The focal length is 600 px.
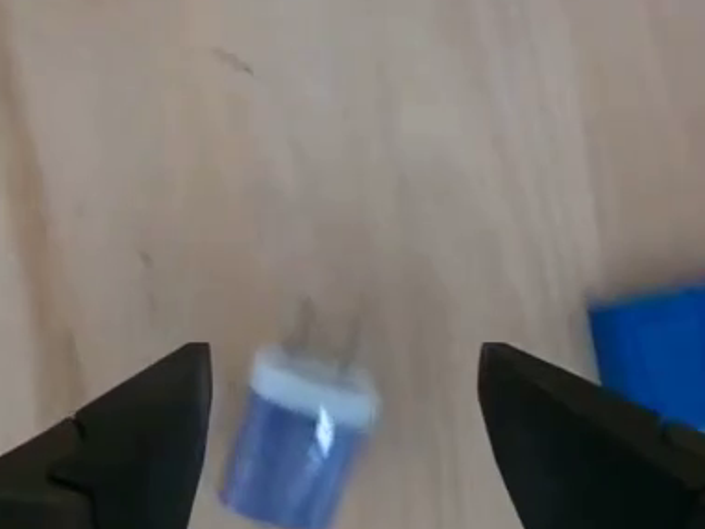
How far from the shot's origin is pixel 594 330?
161 mm

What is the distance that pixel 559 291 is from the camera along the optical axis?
0.533 feet

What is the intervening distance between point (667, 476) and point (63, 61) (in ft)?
0.500

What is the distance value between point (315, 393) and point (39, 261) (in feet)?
0.268

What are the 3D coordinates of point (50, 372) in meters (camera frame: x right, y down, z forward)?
(-0.081, 0.029, 0.152)

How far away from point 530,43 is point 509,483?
10.9 cm

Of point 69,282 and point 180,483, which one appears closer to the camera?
point 180,483

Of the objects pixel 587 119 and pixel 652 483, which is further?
pixel 587 119

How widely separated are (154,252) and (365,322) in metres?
0.058

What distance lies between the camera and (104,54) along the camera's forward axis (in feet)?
0.483

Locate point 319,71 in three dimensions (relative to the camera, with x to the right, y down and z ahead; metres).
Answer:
(-0.009, -0.049, 0.152)

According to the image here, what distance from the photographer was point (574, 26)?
0.157m

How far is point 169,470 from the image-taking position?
3.11 inches

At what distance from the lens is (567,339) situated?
0.538 feet

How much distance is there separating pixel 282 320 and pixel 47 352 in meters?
0.063

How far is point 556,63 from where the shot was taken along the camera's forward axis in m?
0.158

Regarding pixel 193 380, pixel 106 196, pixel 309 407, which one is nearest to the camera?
pixel 193 380

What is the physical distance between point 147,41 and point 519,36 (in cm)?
9.4

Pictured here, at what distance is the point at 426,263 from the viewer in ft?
0.521

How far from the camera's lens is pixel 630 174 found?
162 mm

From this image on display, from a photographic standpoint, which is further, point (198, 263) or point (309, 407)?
point (198, 263)

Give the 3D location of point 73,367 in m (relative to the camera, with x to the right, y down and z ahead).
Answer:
(-0.075, 0.027, 0.153)

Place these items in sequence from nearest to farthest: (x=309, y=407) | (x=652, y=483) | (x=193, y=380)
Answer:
(x=652, y=483) < (x=193, y=380) < (x=309, y=407)
